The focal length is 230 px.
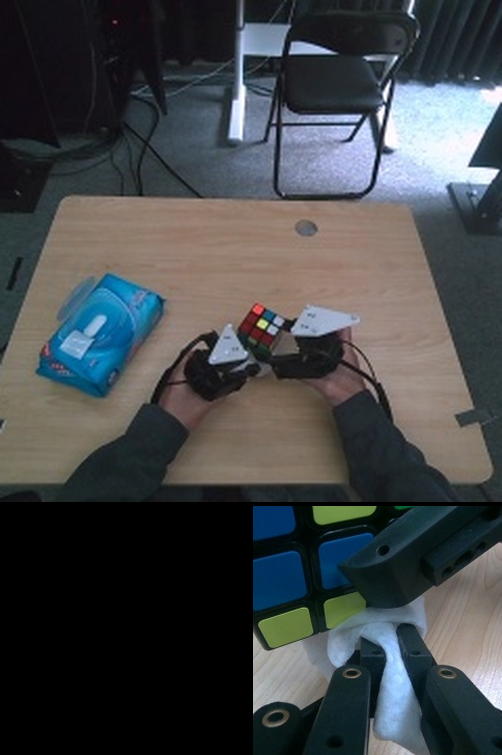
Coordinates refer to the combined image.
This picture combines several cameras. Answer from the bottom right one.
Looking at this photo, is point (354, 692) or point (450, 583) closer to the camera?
point (354, 692)

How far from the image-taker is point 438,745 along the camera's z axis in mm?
73

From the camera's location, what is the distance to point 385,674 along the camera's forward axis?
3.61 inches

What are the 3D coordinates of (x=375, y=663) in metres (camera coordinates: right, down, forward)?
(-0.001, 0.013, 0.092)

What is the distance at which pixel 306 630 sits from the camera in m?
0.061

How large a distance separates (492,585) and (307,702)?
175 mm

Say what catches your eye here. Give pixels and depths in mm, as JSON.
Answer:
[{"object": "white wet wipe", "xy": [389, 662], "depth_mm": 93}]

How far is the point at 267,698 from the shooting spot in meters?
0.130

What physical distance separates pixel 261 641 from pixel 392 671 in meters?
0.052

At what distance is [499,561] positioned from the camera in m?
0.216

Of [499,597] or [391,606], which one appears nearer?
[391,606]

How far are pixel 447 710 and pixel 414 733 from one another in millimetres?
28

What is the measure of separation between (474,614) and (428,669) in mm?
106

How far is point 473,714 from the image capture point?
0.064 metres

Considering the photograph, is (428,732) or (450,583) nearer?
(428,732)

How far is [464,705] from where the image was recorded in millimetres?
67

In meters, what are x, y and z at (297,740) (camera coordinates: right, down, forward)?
(-0.023, 0.032, 0.064)

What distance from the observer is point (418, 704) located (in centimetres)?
9.1
